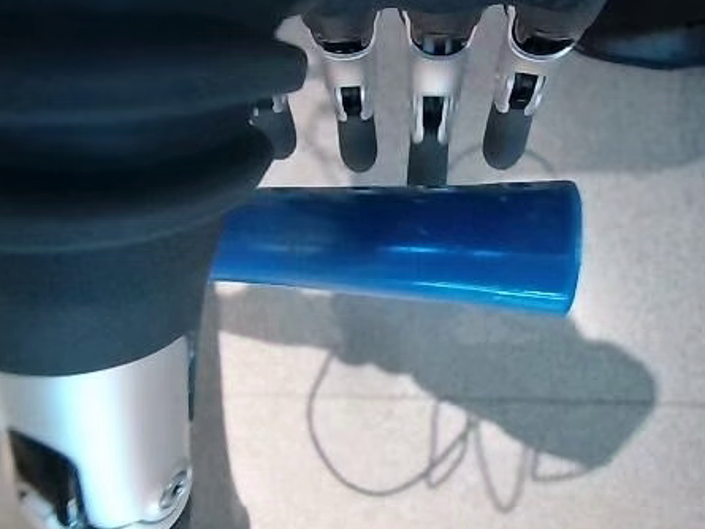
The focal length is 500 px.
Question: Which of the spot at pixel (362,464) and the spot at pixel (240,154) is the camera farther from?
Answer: the spot at pixel (362,464)

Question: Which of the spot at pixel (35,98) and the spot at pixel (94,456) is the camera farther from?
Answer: the spot at pixel (94,456)

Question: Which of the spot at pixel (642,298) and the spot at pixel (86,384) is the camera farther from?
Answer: the spot at pixel (642,298)

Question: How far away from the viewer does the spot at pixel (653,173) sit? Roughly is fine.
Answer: approx. 0.42 meters

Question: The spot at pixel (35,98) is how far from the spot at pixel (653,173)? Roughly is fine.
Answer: approx. 0.48 meters

